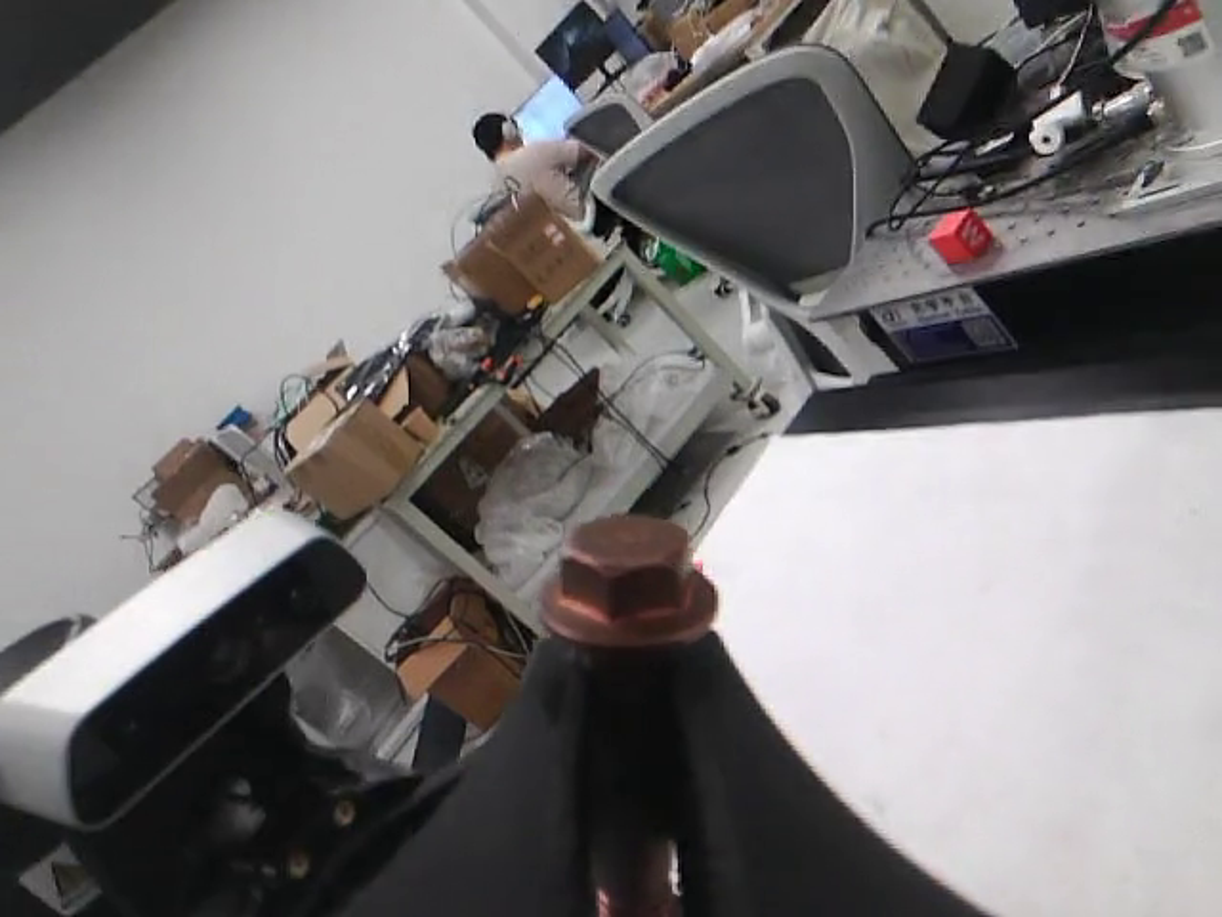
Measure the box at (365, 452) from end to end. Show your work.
Physical span ≈ 23.8 cm
Opposite edges: (317, 501), (394, 424)
Span in the image = √((394 - 317)² + (501 - 424)²) = 109 px
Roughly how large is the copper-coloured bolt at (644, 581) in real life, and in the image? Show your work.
Physical span ≈ 1.7 cm
Opposite edges: (558, 581), (707, 581)
Span in the image = 707 - 558 = 149 px
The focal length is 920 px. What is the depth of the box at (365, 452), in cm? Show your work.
Depth = focal length · physical span / span in the image = 920 · 23.8 / 109 = 200.9 cm
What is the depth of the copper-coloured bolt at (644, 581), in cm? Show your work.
Depth = focal length · physical span / span in the image = 920 · 1.7 / 149 = 10.5 cm
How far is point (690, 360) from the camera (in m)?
2.36
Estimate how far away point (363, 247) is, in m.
3.42
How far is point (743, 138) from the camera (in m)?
1.14
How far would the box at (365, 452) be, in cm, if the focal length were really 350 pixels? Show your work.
Depth = focal length · physical span / span in the image = 350 · 23.8 / 109 = 76.4 cm
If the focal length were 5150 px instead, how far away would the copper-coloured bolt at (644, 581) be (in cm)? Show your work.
Depth = focal length · physical span / span in the image = 5150 · 1.7 / 149 = 58.8 cm
